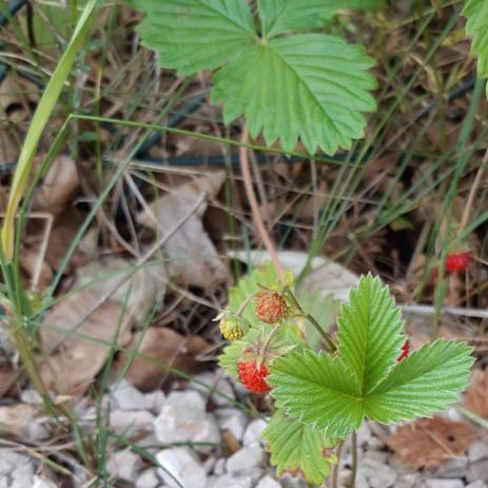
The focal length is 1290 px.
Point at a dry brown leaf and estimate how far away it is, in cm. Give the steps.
Position in the image: (188, 233)
Endpoints: (181, 182), (197, 287)
Apparent span = √((197 - 181)² + (287 - 182)²) = 106 px
Actual span ≈ 5.1 cm
Depth = focal length × actual span / apparent span = 1290 × 5.1 / 106 = 62.1 cm
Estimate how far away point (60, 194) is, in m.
0.61
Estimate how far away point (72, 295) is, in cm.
59.6
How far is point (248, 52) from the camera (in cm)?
52.3
